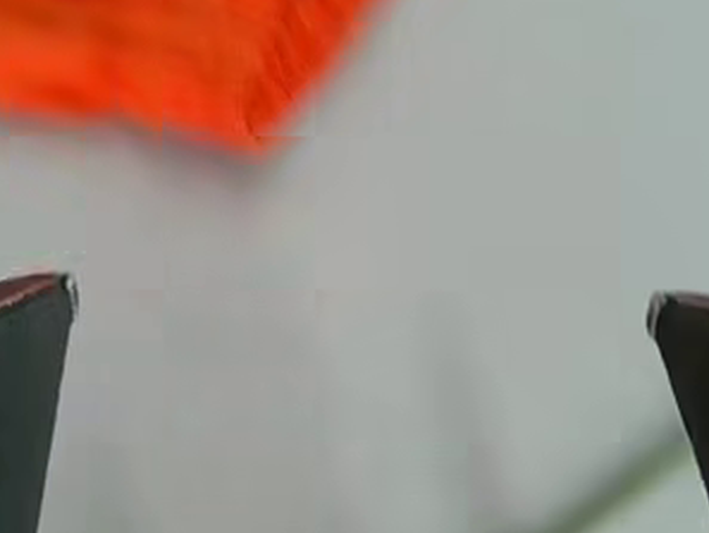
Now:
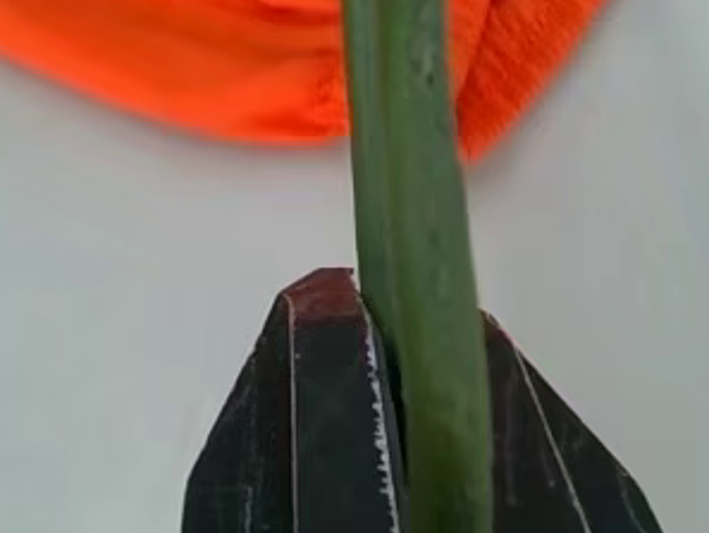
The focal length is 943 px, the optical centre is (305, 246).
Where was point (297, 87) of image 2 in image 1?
[79, 60]
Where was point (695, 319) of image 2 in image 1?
[455, 309]
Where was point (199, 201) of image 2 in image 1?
out of view
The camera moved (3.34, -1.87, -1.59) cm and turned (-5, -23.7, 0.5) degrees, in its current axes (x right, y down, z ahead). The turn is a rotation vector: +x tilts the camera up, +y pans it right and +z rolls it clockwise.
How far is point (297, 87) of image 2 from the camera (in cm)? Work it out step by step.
Match in image 1: (79, 60)
Lens distortion: small
Corrected for the turn = (79, 60) rotated by (5, 23.7, -0.5) degrees = (473, -25)
Shift in x = 473 - 297 = 176 px
Pixels from centre = 473 - 305 = 168 px
Depth = (focal length * move right - pixels from centre * move ahead) / shift = (943 * 3.34 - 168 * (-1.59)) / 176 = (3149.62 - (-267.12)) / 176 = 3416.74 / 176 = 19.4 cm
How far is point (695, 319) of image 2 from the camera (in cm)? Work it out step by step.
Match in image 1: (455, 309)
Lens distortion: small
Corrected for the turn = (455, 309) rotated by (5, 23.7, -0.5) degrees = (911, 226)
Shift in x = 911 - 695 = 216 px
Pixels from centre = 911 - 305 = 606 px
Depth = (focal length * move right - pixels from centre * move ahead) / shift = (943 * 3.34 - 606 * (-1.59)) / 216 = (3149.62 - (-963.54)) / 216 = 4113.16 / 216 = 19.0 cm
